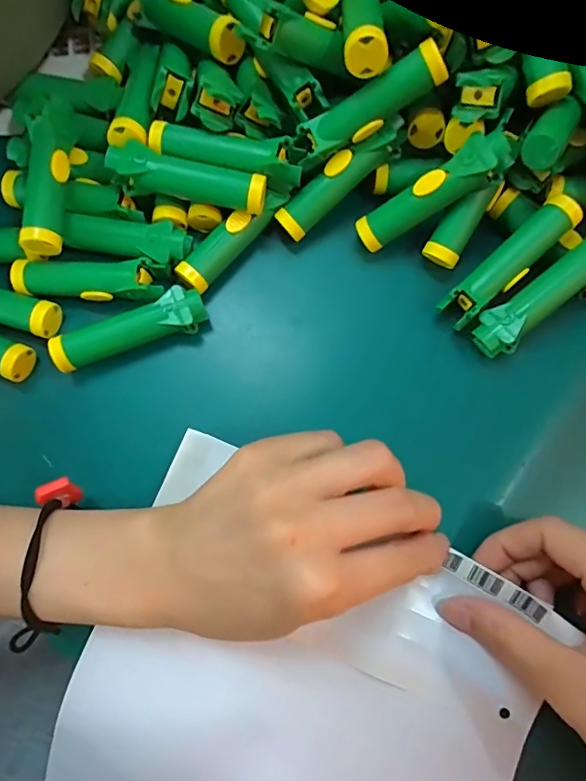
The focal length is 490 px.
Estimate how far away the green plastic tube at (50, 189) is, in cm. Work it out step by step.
Edges: (55, 103), (42, 257)
True size ≈ 8.2 cm
Size in the image = √((55 - 42)² + (257 - 103)²) = 155 px
Distance from the camera = focal length × true size / size in the image = 490 × 8.2 / 155 = 25.9 cm
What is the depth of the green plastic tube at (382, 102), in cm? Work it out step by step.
Edges: (301, 163), (446, 65)
True size ≈ 8.7 cm
Size in the image = √((446 - 301)² + (163 - 65)²) = 175 px
Distance from the camera = focal length × true size / size in the image = 490 × 8.7 / 175 = 24.4 cm
